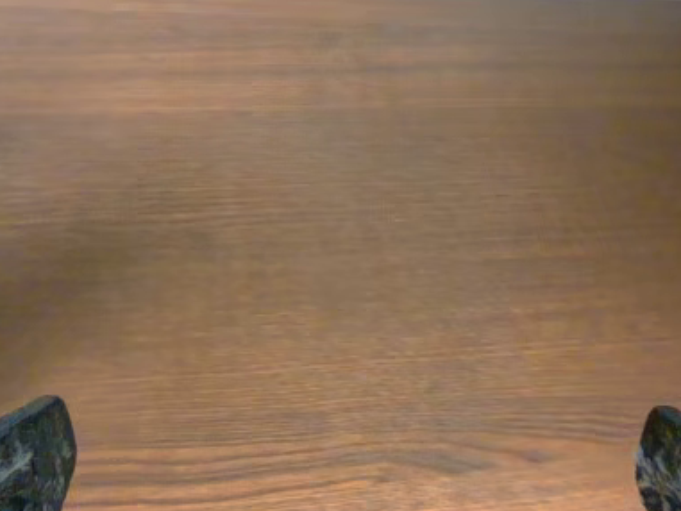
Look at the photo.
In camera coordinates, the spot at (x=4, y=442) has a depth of 8.0 cm.
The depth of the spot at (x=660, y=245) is 42.8 cm.
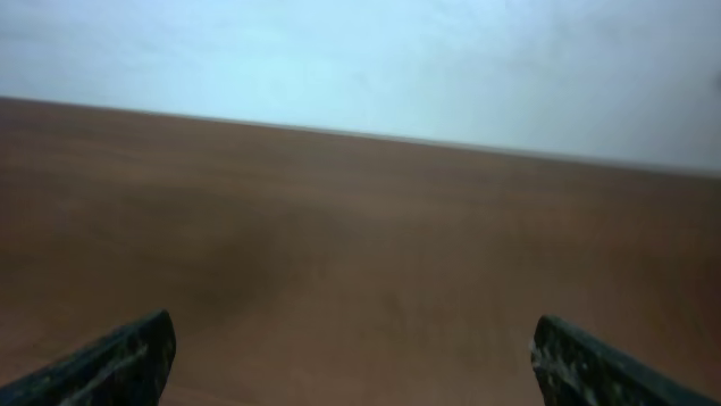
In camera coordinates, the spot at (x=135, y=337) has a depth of 7.7 cm.
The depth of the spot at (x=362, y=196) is 48.8 cm.
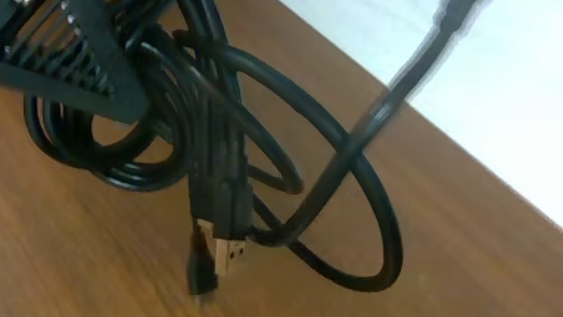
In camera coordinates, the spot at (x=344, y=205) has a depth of 51.0 cm.
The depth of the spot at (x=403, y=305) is 44.6 cm.
